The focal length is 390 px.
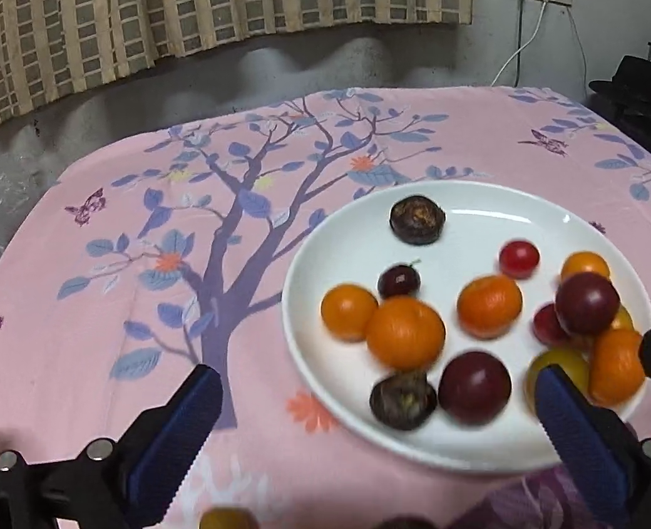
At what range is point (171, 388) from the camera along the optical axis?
0.237m

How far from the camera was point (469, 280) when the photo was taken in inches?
10.87

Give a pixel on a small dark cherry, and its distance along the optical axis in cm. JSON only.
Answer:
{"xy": [399, 281], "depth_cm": 25.1}

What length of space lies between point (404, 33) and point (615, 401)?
102.7 centimetres

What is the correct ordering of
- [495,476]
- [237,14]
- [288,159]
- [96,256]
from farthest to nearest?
[237,14]
[288,159]
[96,256]
[495,476]

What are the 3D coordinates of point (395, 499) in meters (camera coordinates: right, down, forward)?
(0.032, 0.121, 0.170)

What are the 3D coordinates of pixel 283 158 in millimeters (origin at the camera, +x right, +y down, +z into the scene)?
(-52, -125, 445)

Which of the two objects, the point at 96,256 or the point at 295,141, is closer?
the point at 96,256

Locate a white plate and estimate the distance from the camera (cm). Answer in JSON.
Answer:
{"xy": [320, 264], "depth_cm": 28.0}

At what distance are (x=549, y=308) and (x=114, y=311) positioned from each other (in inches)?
13.08

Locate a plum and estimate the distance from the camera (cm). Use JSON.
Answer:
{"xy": [586, 303], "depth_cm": 17.0}

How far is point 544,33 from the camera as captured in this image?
0.892m

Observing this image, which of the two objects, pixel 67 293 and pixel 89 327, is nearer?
pixel 89 327

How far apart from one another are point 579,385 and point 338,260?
18.9cm

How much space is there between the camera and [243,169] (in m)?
0.432

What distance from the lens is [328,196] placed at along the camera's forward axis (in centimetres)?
38.1

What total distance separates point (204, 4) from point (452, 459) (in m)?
0.907

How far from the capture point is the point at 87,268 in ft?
1.110

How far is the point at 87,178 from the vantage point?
19.10 inches

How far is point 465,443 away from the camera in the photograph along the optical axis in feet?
0.588
